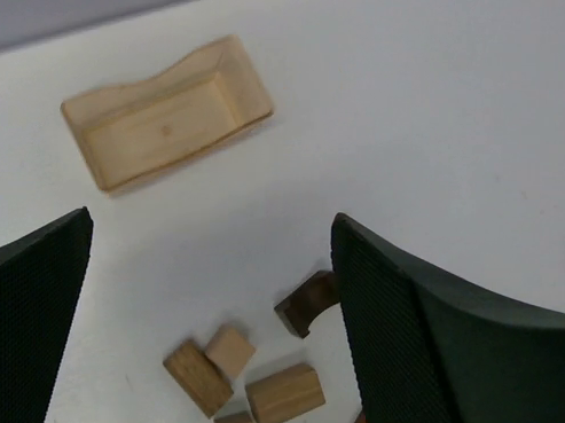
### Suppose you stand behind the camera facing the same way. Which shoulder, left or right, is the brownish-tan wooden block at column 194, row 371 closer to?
Left

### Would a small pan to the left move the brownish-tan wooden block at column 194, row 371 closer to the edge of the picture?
No

